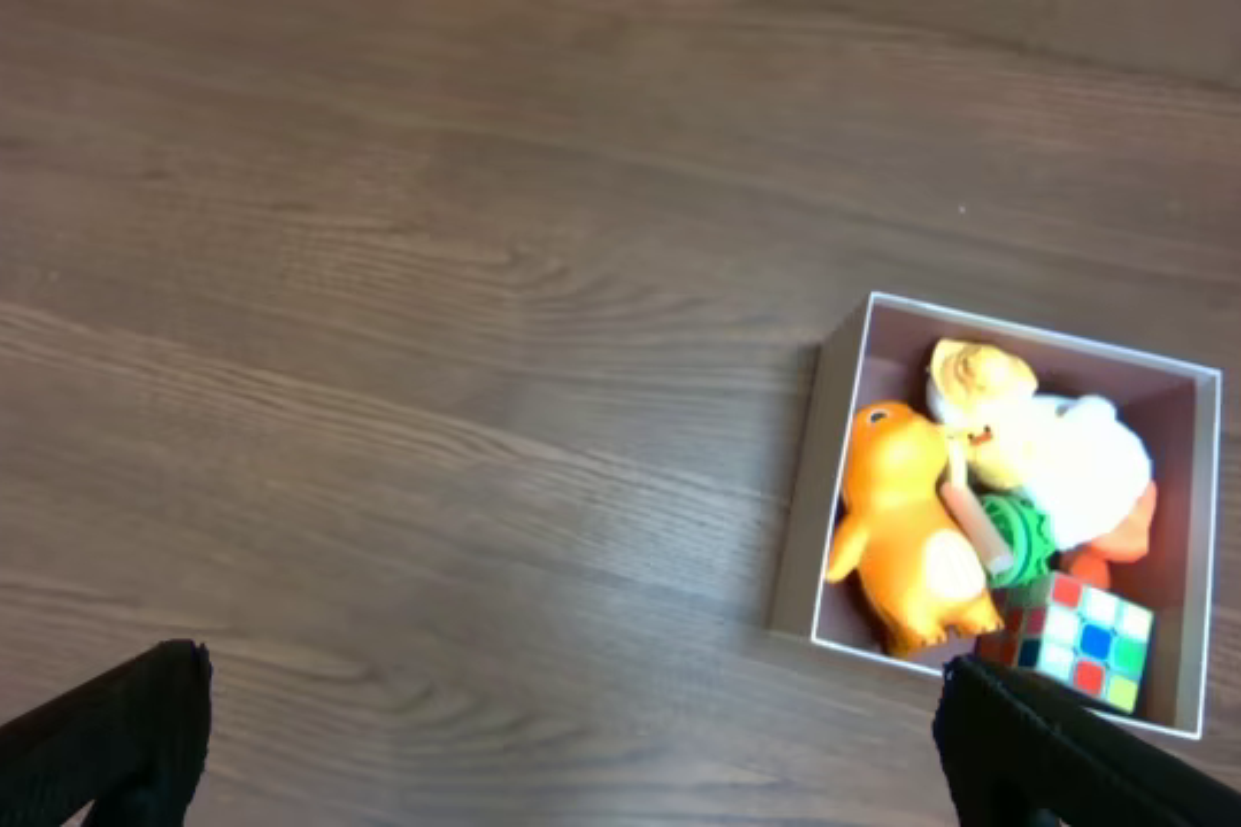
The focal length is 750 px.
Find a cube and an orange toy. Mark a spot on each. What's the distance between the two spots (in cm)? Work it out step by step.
Cube: pixel (1074, 639), depth ≈ 39.5 cm
Orange toy: pixel (902, 540), depth ≈ 40.6 cm
Difference in the image plane ≈ 10.2 cm
Depth difference = 40.6 − 39.5 = 1.1 cm
Total distance = √(difference in the image plane² + depth difference²) = √(10.2² + 1.1²) = 10.3 cm
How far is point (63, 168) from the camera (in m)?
0.533
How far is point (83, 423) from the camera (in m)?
0.489
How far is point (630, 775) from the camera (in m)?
0.438
